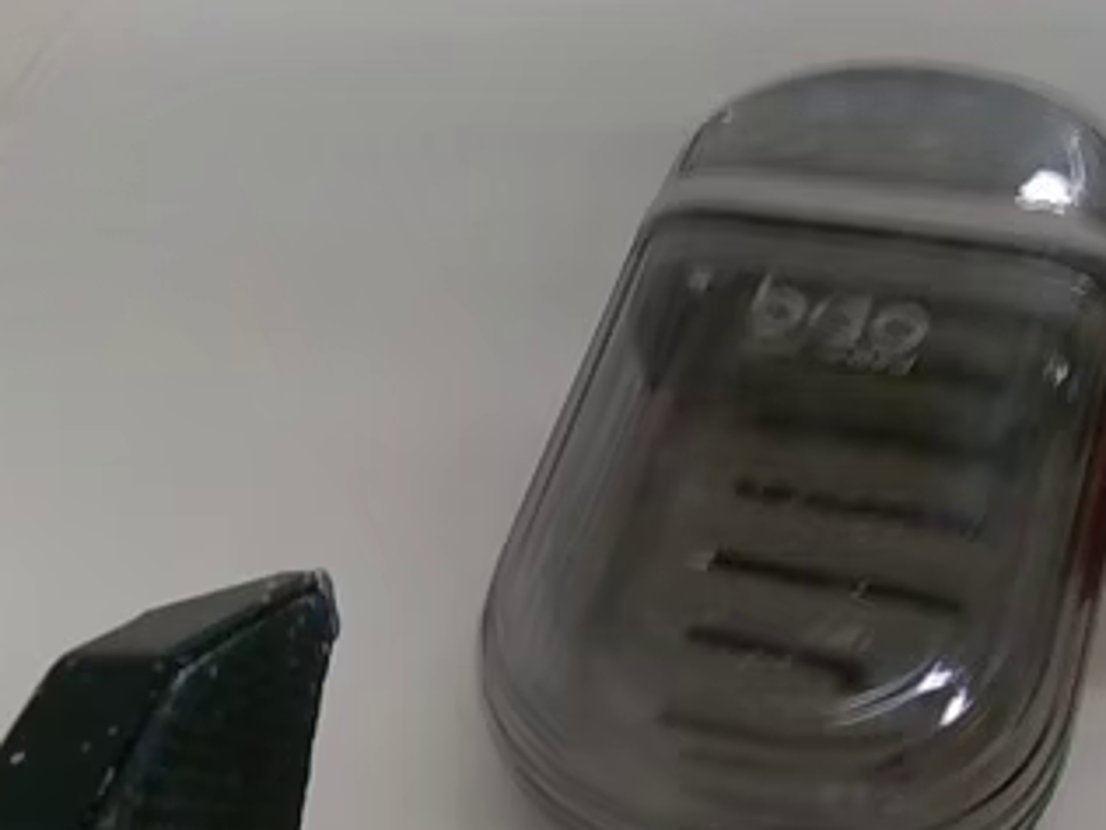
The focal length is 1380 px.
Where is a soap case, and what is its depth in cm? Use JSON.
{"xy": [838, 492], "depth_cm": 15.5}
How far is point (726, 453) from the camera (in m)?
0.159
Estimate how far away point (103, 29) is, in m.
0.302
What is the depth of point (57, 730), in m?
0.070
